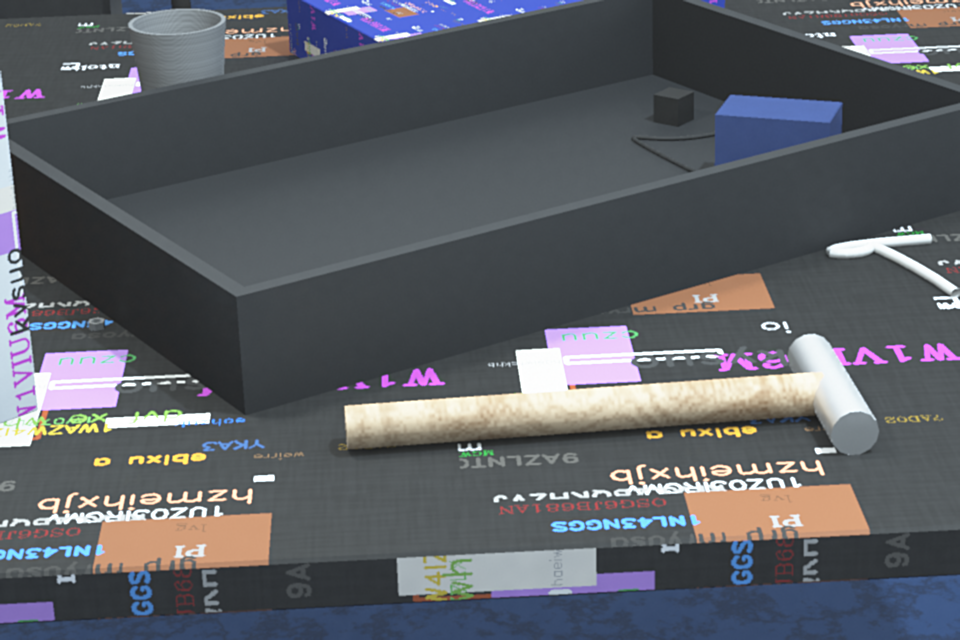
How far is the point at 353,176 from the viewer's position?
178.2 cm

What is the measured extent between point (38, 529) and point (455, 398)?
0.24 meters

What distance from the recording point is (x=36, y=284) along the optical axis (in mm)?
1607

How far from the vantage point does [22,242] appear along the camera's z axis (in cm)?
165.3

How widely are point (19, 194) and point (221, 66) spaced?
0.23 meters

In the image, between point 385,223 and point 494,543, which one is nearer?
point 494,543

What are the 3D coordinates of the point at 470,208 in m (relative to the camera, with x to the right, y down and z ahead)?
(-0.007, -0.079, 1.710)

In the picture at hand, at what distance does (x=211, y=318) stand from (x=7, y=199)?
0.14 m

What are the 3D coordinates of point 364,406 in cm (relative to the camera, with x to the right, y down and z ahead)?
(-6.5, 4.9, 134.8)

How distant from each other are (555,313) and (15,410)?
1.116 feet

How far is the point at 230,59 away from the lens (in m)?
2.09

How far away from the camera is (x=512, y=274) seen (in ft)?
4.86

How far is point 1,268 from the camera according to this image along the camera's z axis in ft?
4.51

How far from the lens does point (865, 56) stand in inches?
69.91

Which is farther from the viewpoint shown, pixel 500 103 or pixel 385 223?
pixel 500 103

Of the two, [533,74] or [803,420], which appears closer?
[803,420]

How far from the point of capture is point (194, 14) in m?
1.83
